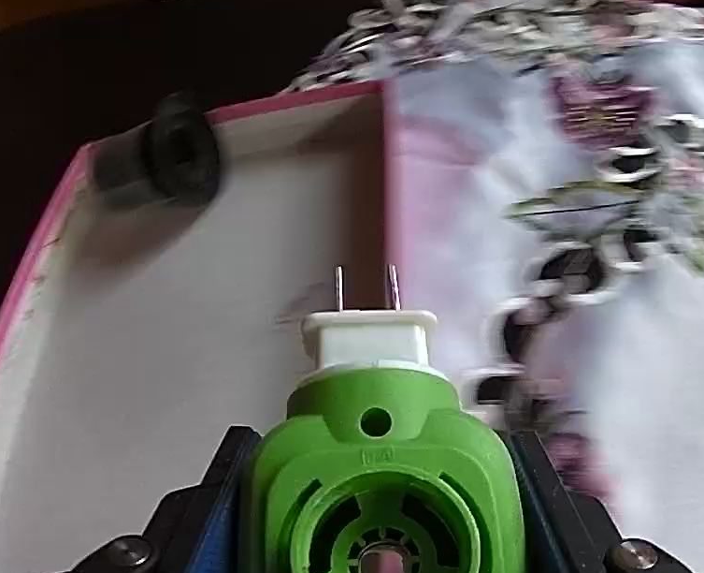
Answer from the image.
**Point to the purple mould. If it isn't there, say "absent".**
absent

**How far is the green plug seen at (x=382, y=549) from where the picture was taken in inches? Reply in plain English. If it isn't there, say "absent".**
The green plug seen at (x=382, y=549) has a depth from the camera of 3.4 inches.

